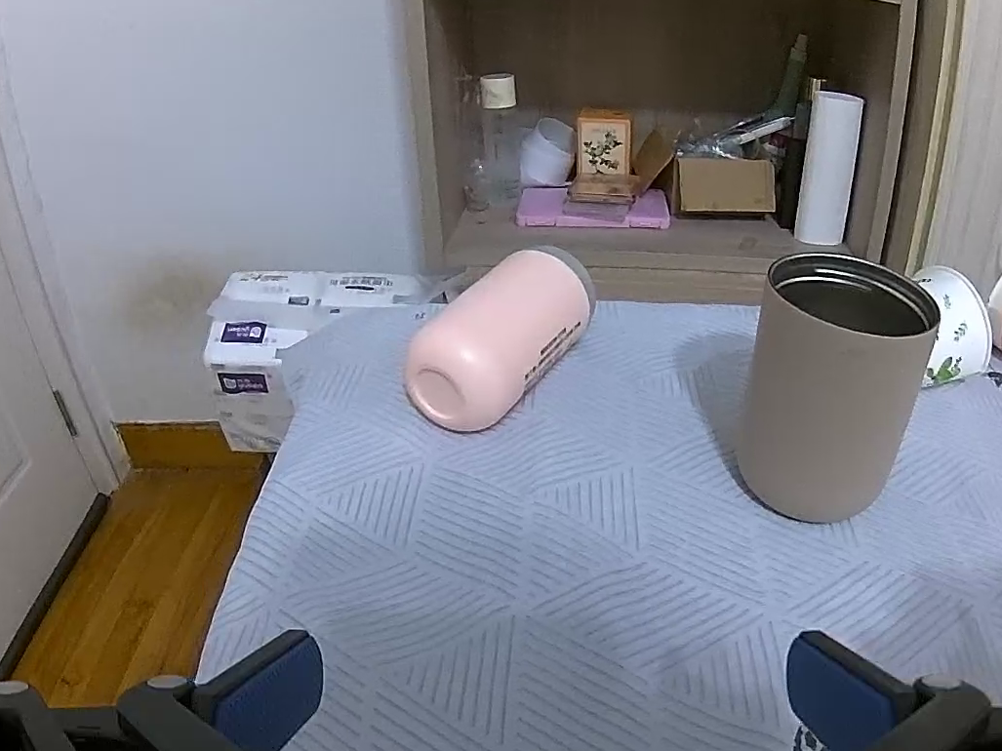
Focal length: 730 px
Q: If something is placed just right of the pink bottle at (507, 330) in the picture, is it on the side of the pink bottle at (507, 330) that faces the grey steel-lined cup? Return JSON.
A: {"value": "yes"}
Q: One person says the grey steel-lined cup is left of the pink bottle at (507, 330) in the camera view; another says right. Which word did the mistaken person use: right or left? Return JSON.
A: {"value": "left"}
